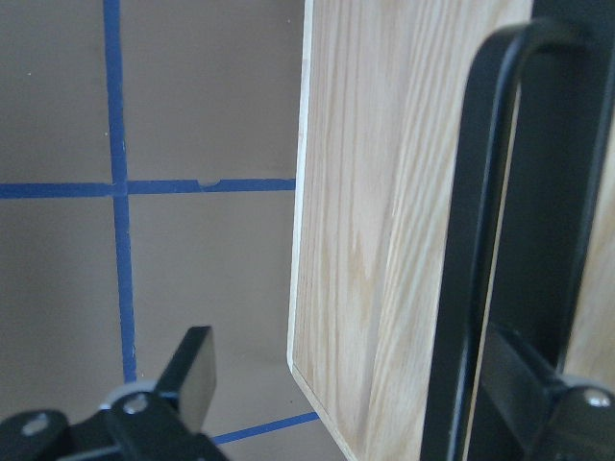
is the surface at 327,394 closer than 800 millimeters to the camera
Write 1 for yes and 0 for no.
1
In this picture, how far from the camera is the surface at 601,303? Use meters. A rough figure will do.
About 0.13 meters.
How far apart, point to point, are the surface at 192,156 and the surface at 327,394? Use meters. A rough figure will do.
About 0.20 meters.
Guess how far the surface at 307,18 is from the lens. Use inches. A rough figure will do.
About 13 inches.
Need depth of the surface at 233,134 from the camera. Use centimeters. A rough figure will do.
About 33 centimeters.
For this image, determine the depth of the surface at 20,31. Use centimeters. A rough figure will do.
About 26 centimeters.
